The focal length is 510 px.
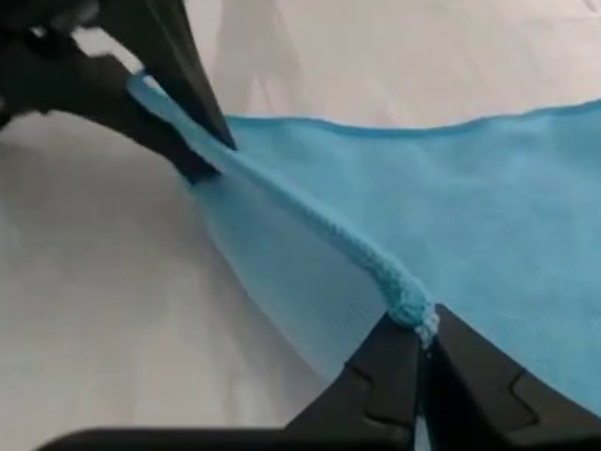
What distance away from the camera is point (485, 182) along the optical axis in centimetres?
27.5

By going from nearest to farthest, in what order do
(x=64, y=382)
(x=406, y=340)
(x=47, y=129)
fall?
(x=406, y=340), (x=64, y=382), (x=47, y=129)

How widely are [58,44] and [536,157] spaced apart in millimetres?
248

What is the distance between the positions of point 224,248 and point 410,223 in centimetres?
9.4

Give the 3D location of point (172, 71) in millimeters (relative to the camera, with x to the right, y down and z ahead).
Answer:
(-52, -64, 220)

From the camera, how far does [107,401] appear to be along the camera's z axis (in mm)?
214

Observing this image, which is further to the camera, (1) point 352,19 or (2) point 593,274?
(1) point 352,19

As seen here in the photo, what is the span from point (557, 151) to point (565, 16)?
5.95 inches

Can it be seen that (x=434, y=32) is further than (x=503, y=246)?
Yes

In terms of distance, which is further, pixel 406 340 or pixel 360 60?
pixel 360 60

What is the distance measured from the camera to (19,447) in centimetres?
20.5

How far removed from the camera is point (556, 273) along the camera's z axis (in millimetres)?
246

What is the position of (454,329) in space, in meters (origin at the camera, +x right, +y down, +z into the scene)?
(0.027, 0.018, 0.087)

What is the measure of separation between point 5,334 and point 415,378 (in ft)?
0.691

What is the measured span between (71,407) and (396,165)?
0.627 feet

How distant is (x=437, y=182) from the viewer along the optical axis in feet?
0.903

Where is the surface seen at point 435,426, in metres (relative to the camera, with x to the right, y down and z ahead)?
(0.024, 0.035, 0.086)

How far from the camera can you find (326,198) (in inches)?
10.46

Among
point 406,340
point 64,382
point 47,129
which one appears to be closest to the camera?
point 406,340

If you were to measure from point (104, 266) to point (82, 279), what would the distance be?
0.034 ft

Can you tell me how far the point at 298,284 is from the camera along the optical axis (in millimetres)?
232

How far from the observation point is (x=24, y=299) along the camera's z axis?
0.237 m

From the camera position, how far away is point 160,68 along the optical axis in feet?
0.721
